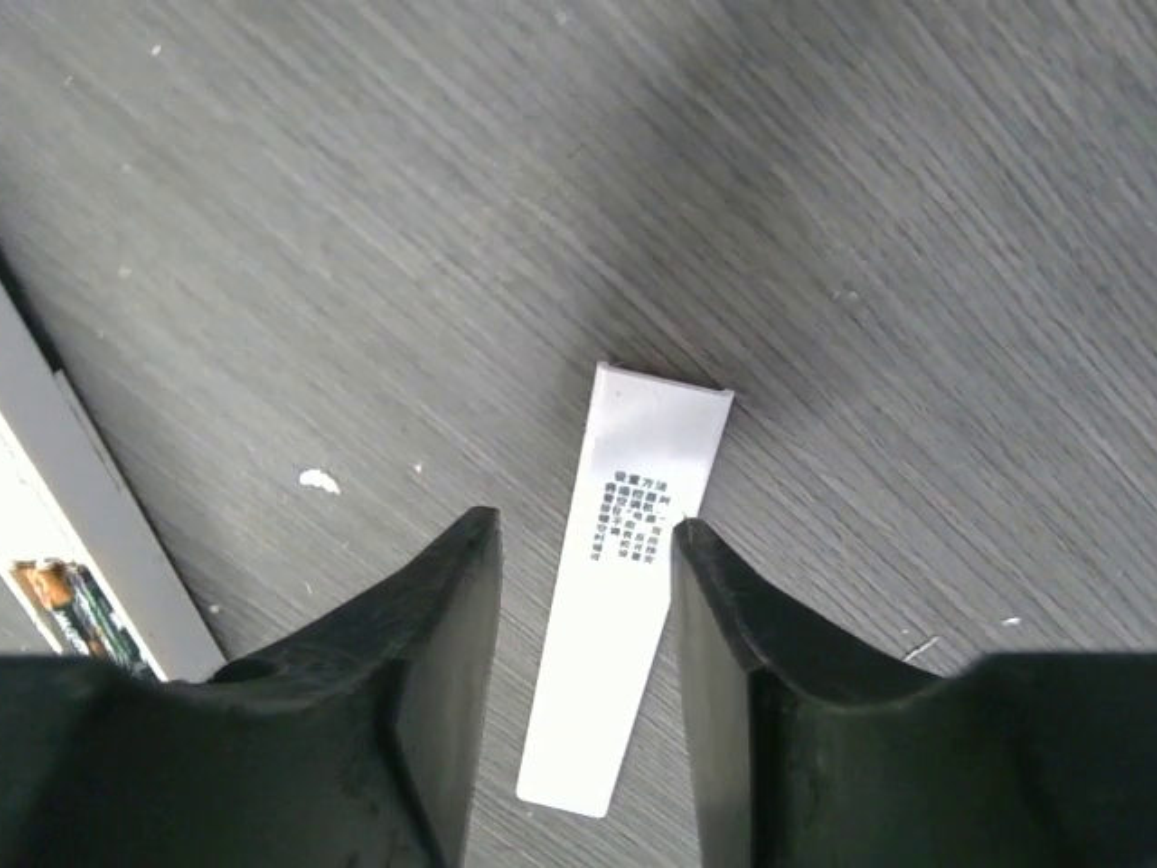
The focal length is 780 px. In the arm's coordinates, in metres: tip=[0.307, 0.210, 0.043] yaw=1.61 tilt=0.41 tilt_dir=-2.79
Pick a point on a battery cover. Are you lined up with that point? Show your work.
Battery cover: pixel (642, 471)
Going straight down, the gripper lands at: (602, 454)
Offset right in the picture: about 0.010 m
Offset up in the picture: about -0.002 m
Picture right, in the arm's axes = (cos(yaw), sin(yaw)) = (cos(1.61), sin(1.61)) = (-0.039, 0.999)
Picture up, in the arm's axes = (-sin(yaw), cos(yaw)) = (-0.999, -0.039)
Move = offset right * picture right + offset up * picture up = 0.010 * (-0.039, 0.999) + (-0.002) * (-0.999, -0.039) = (0.002, 0.010) m
New position = tip + move = (0.307, 0.210) + (0.002, 0.010) = (0.309, 0.220) m
Length of the move = sqrt(0.002^2 + 0.010^2) = 0.010 m
Lined up (within 0.02 m)? 0.010 < 0.02, so yes
